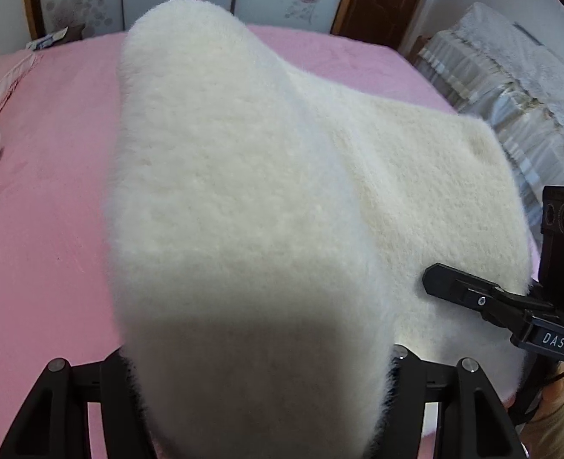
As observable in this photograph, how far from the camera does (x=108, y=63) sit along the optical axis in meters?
0.629

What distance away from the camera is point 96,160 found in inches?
17.26

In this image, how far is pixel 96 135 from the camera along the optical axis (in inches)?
18.58

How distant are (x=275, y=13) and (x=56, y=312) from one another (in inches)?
73.62

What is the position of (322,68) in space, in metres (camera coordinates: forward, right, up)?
(0.784, 0.151, 0.557)

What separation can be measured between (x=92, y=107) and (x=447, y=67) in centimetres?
188.2

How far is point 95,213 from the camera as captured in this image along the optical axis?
0.385 metres

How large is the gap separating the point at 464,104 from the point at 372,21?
4.981 feet

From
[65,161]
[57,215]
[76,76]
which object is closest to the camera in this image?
[57,215]

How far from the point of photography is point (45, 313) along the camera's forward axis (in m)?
0.276

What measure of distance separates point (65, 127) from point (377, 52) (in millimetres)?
1315

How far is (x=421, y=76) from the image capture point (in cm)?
98.5

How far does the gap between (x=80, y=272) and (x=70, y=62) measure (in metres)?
0.952

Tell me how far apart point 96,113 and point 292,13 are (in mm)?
1499

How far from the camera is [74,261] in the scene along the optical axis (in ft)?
1.099

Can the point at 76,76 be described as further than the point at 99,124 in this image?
Yes

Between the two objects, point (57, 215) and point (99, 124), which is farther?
point (99, 124)

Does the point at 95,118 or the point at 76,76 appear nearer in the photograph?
the point at 95,118

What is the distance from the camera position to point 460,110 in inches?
46.68

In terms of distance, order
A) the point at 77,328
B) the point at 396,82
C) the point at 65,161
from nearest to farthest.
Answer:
the point at 77,328, the point at 65,161, the point at 396,82

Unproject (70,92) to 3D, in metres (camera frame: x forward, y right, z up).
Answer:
(0.533, -0.651, 0.438)

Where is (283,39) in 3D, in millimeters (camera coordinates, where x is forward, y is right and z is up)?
(868, 22, 773)

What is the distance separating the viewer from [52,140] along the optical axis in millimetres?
441
